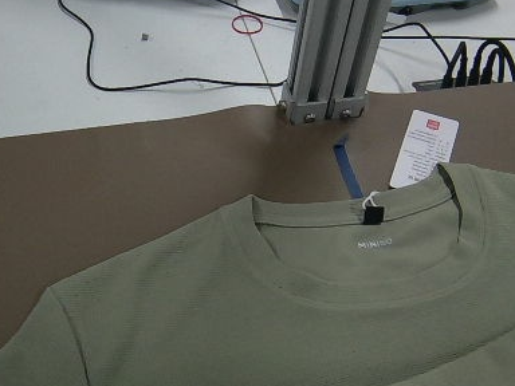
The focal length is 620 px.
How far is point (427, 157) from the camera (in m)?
0.520
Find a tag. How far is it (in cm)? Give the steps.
Pixel: (429, 137)
Edge pixels: (401, 146), (447, 161)
Apparent span = sqrt((447 - 401)^2 + (161 - 146)^2) = 48 px
Real span: about 3.9 cm
Distance from the camera = focal length * real span / apparent span = 620 * 3.9 / 48 = 50.4 cm
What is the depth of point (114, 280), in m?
0.433
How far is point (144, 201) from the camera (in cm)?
48.3
